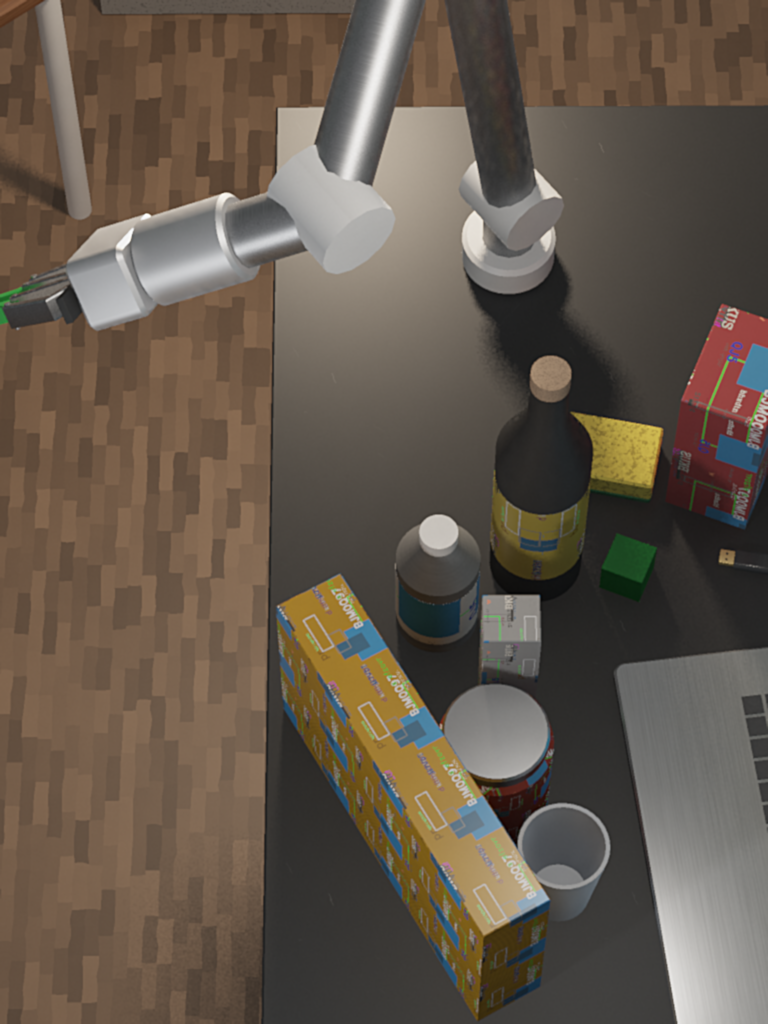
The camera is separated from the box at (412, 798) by 2.29 meters.
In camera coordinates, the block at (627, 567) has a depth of 2.55 meters.
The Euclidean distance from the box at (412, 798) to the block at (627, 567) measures 0.35 meters.
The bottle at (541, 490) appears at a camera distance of 2.41 meters.
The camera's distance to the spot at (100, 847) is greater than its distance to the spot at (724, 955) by 0.96 meters.
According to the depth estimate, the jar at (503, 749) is 2.37 meters from the camera.
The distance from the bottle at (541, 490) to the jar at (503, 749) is 0.20 meters.
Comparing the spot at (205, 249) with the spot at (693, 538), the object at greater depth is the spot at (693, 538).
